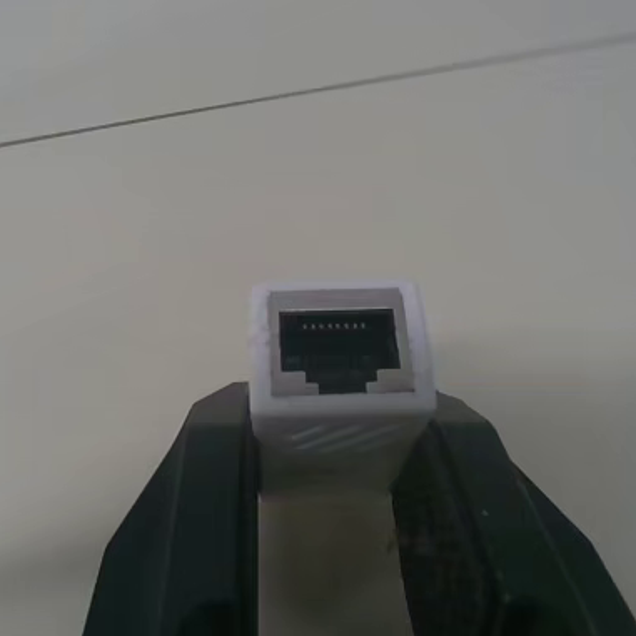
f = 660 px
The white coupler is how far from the camera?
Answer:
Approx. 0.077m.
Please work out how wide the white coupler is.
Answer:
Approx. 0.021m.
